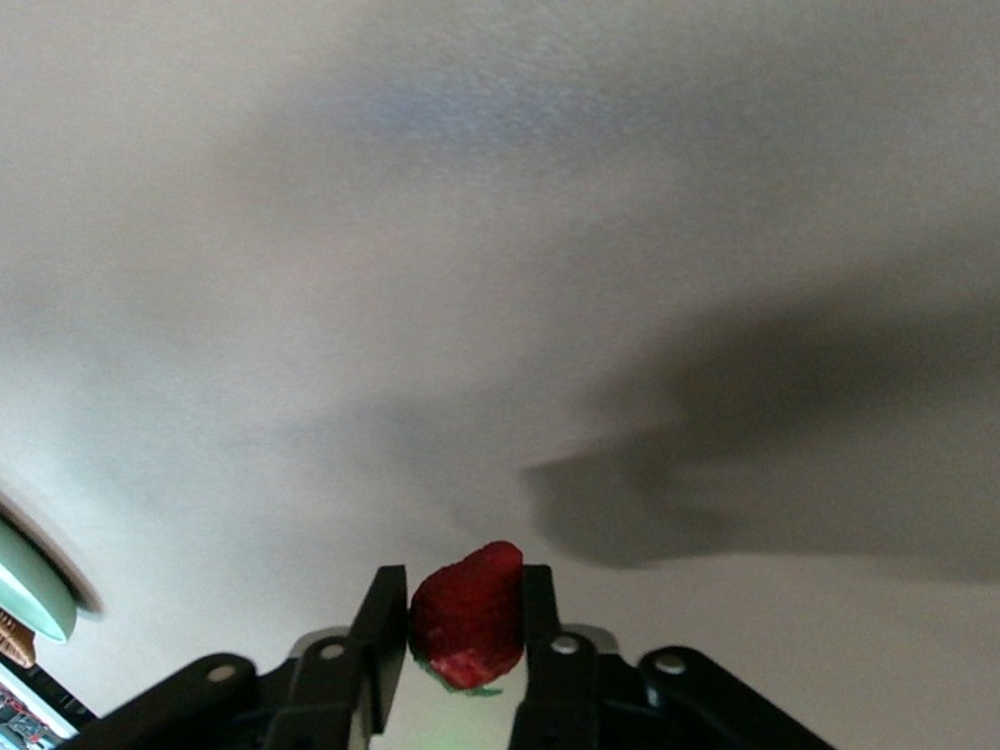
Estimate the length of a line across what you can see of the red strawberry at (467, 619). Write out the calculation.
Real span ≈ 3.0 cm
Edge pixels: (467, 558), (467, 688)
Span in the image = 688 − 558 = 130 px
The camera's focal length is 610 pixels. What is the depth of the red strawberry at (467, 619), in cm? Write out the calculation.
Depth = focal length × real span / span in the image = 610 × 3.0 / 130 = 14.1 cm
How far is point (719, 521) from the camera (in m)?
0.146
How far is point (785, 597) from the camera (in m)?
0.150
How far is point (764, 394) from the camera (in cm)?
12.2
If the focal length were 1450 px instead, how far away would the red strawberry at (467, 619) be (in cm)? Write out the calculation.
Depth = focal length × real span / span in the image = 1450 × 3.0 / 130 = 33.5 cm
